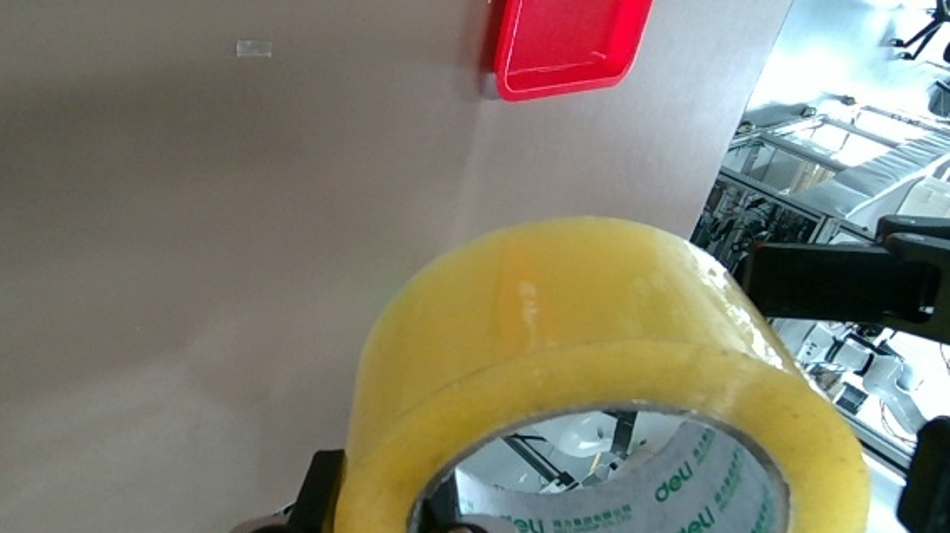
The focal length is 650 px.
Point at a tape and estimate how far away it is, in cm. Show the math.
Pixel: (548, 319)
Edges: (349, 427), (846, 427)
Span in pixels = 846 - 349 = 497 px
Physical span ~ 9.6 cm
Distance from the camera = focal length * physical span / span in pixels = 650 * 9.6 / 497 = 12.6 cm
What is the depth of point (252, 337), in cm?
70.2
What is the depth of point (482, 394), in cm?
11.8
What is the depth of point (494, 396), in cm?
11.8
